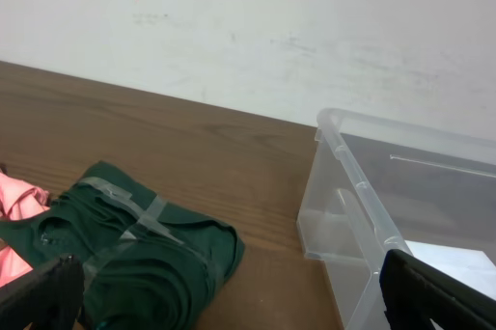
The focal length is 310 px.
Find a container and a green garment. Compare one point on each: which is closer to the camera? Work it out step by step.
Container: pixel (420, 190), depth: about 36.6 cm
Green garment: pixel (160, 261), depth: about 21.6 cm
Compare the depths: 21.6 < 36.6
Closer: green garment
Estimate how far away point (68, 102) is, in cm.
51.2
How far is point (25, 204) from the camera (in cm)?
27.6
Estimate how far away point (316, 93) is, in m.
0.574
